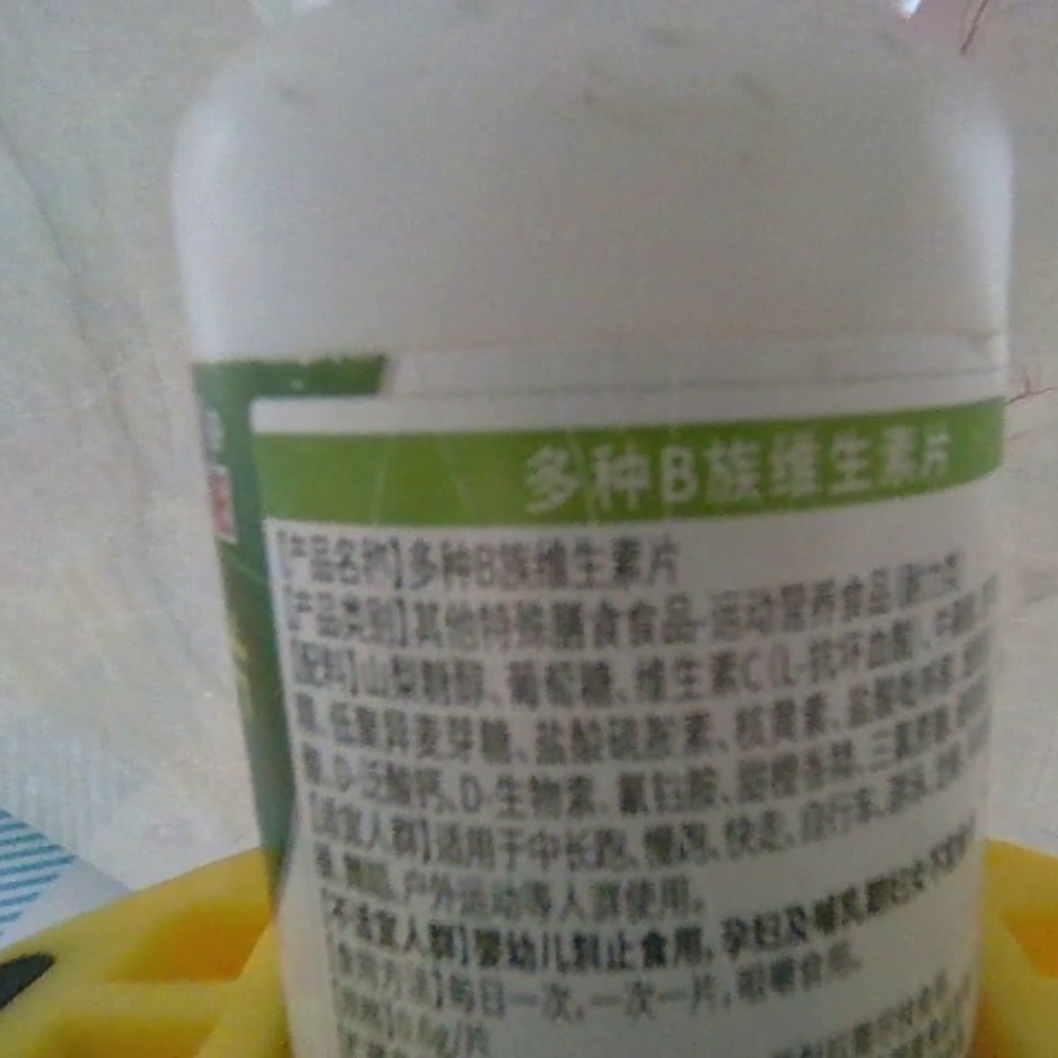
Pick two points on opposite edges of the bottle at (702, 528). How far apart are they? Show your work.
Physical size ≈ 4.7 cm
Edges: (217, 528), (995, 528)
Apparent size = 995 - 217 = 778 px
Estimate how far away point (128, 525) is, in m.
0.213
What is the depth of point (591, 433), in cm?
4.3
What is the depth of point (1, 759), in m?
0.396
